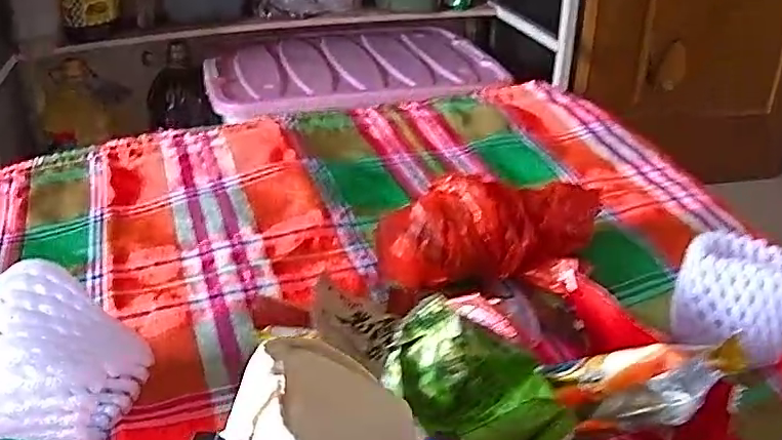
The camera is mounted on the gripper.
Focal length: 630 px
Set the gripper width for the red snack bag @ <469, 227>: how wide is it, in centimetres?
4.8 cm.
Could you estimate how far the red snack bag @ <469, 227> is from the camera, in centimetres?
27.8 cm.
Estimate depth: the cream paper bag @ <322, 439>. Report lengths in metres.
0.115 m.
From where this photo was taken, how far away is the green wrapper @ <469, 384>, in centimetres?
18.7 cm.
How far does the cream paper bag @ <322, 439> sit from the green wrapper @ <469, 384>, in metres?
0.085 m.
